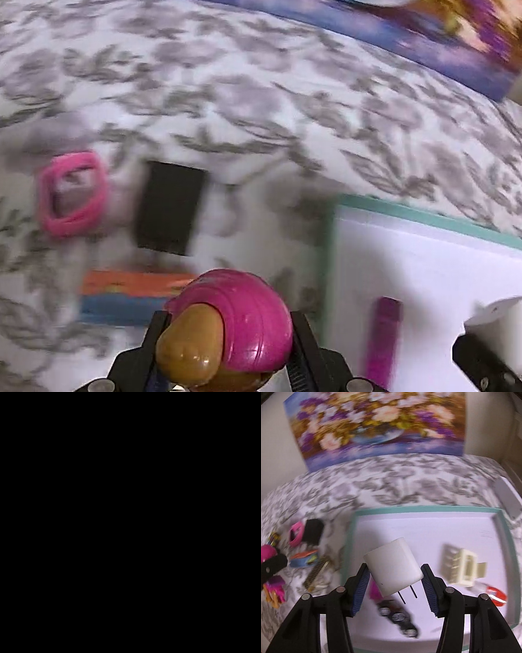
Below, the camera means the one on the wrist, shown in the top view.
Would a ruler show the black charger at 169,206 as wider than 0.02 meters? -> yes
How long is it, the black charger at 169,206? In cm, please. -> Somewhere around 5.7 centimeters.
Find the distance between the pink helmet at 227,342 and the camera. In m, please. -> 0.090 meters or so.
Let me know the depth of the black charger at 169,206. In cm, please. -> 21.8 centimeters, roughly.
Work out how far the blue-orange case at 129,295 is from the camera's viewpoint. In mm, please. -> About 187 millimeters.
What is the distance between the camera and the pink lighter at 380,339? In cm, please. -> Estimated at 21.5 centimeters.
